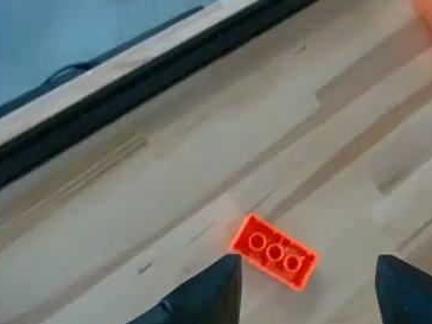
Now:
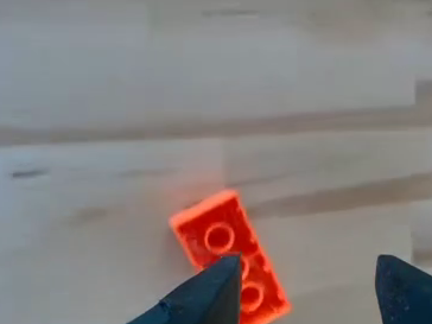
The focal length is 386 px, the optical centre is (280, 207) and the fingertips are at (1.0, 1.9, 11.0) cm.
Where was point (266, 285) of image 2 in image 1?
[299, 253]
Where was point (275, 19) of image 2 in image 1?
[221, 113]
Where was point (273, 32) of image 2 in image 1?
[224, 120]
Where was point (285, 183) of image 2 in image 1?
[278, 192]
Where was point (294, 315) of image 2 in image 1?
[327, 262]
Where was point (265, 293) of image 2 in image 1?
[301, 257]
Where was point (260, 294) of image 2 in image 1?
[298, 260]
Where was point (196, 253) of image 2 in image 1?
[252, 255]
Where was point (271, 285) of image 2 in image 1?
[301, 249]
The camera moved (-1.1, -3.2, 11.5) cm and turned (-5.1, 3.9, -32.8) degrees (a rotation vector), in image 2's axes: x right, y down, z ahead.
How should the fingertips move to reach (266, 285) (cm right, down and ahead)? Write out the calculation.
Match in image 1: (299, 253)
Lens distortion: small
Without the rotation = (299, 253) rotated by (5.1, -3.9, 32.8) degrees = (256, 216)
Shift in y = 216 − 285 = -69 px
Pixels from centre = 216 − 207 = 9 px
Depth = (focal length × move down − pixels from centre × move ahead) / shift = (386 × (-3.2) − 9 × 11.5) / (-69) = (-1235.2 − 103.5) / (-69) = -1338.7 / (-69) = 19.4 cm
Right of the camera = (x − centre x) × depth / focal length = (266 − 280) × 19.4 / 386 = -0.7 cm
Down from the camera = (y − centre y) × depth / focal length = (285 − 207) × 19.4 / 386 = 3.9 cm
From the fingertips = (right, down, depth) − fingertips = (-0.7, 3.9, 19.4) − (1.0, 1.9, 11.0) = (-1.7, 2.0, 8.4) cm
Between the fingers? no
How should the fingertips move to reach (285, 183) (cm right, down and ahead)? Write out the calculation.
Match in image 1: (278, 192)
Lens distortion: small
Without the rotation = (278, 192) rotated by (5.1, -3.9, 32.8) degrees = (271, 153)
Shift in y = 153 − 183 = -30 px
Pixels from centre = 153 − 207 = -54 px
Depth = (focal length × move down − pixels from centre × move ahead) / shift = (386 × (-3.2) − (-54) × 11.5) / (-30) = (-1235.2 − (-621)) / (-30) = -614.2 / (-30) = 20.5 cm
Right of the camera = (x − centre x) × depth / focal length = (285 − 280) × 20.5 / 386 = 0.3 cm
Down from the camera = (y − centre y) × depth / focal length = (183 − 207) × 20.5 / 386 = -1.3 cm
From the fingertips = (right, down, depth) − fingertips = (0.3, -1.3, 20.5) − (1.0, 1.9, 11.0) = (-0.7, -3.2, 9.5) cm
Between the fingers? no
